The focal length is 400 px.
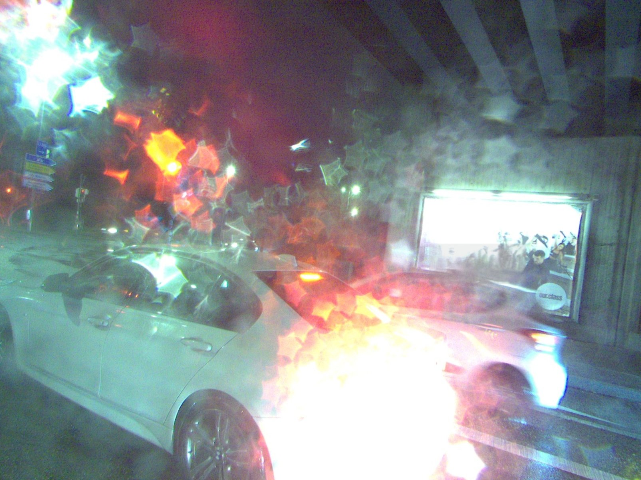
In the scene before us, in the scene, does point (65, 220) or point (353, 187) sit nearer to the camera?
point (353, 187)

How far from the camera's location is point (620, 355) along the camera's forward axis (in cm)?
842

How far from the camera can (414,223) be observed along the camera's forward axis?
11167 millimetres

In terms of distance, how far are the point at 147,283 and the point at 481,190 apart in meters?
8.40

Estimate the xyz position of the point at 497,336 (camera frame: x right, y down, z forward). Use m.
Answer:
(1.96, 1.04, 4.47)

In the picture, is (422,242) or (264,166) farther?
(264,166)

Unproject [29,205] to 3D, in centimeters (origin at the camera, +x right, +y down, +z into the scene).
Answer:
(-3349, -386, 4402)

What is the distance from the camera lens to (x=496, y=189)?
10302 mm

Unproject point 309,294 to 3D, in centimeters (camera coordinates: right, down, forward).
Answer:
(-8, 39, 294)

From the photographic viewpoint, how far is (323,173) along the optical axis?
128 feet

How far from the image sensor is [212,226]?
6514cm

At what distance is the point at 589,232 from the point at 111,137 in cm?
5981

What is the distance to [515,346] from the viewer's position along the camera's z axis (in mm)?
4357

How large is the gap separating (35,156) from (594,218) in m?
28.1

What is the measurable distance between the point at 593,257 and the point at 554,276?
885 mm

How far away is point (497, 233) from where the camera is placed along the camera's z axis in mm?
10152

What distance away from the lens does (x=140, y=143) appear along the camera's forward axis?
6791 cm

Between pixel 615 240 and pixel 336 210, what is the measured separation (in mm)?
28104

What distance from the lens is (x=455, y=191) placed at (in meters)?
10.1

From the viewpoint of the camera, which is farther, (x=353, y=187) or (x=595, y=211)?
(x=353, y=187)

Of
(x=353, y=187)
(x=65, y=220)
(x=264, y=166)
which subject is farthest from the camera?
(x=65, y=220)

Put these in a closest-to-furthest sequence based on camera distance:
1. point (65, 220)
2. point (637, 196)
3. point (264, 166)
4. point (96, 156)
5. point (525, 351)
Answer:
1. point (525, 351)
2. point (637, 196)
3. point (264, 166)
4. point (65, 220)
5. point (96, 156)

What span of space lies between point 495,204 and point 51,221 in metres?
47.8
